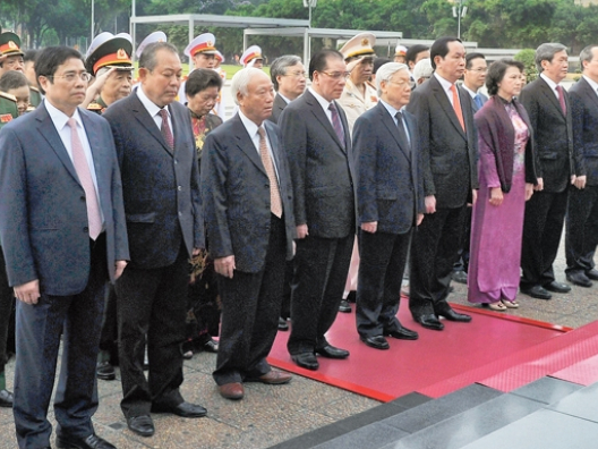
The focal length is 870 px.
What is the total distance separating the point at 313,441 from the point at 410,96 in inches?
120

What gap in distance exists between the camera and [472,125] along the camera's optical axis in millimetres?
6306

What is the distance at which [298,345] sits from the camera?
17.8 ft

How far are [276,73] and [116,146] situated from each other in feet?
7.85

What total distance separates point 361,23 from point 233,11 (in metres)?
4.84

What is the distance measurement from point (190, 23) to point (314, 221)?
32.0 feet

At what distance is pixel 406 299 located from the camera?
23.7 feet

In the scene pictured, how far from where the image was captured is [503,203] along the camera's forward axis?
6.76m

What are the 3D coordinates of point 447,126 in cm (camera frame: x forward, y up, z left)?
(616, 69, -106)

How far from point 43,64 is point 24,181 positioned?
0.52m

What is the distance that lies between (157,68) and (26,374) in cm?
154

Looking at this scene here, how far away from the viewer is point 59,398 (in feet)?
12.9

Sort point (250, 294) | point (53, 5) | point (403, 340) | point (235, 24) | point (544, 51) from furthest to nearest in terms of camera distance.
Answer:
point (53, 5), point (235, 24), point (544, 51), point (403, 340), point (250, 294)

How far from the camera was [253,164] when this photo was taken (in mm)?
4661

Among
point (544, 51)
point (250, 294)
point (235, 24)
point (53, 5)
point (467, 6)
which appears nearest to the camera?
point (250, 294)

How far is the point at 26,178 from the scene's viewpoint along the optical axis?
3.63 m

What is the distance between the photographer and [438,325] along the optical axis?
622 centimetres

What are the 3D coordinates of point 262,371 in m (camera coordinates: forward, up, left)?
(4.99, -0.84, 0.21)

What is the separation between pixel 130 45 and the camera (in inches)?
190

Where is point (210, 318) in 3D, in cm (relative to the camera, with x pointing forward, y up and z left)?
(559, -60, 57)

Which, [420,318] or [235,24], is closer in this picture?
[420,318]

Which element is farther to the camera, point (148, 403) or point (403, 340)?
point (403, 340)

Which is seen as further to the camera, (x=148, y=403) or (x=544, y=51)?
(x=544, y=51)
